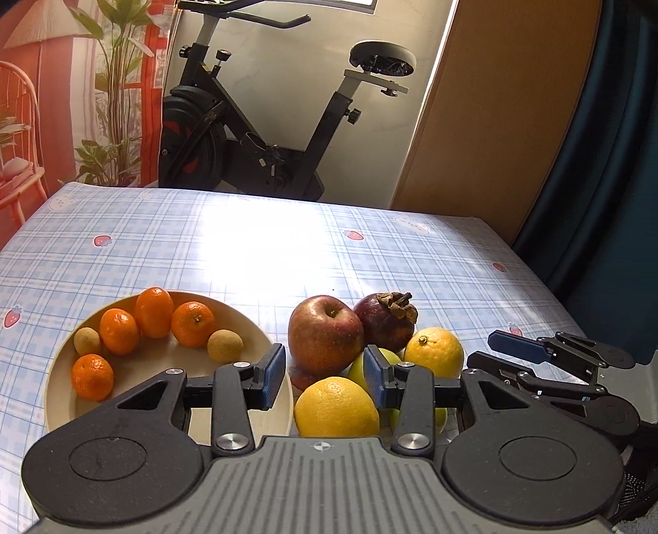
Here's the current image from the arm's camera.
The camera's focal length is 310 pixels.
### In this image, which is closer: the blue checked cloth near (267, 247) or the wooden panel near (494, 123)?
the blue checked cloth

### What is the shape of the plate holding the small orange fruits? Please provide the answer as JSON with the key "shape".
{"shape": "round"}

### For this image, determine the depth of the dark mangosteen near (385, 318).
263mm

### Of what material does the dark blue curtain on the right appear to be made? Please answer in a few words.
Woven fabric

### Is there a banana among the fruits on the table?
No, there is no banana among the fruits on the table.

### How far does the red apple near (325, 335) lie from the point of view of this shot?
229mm

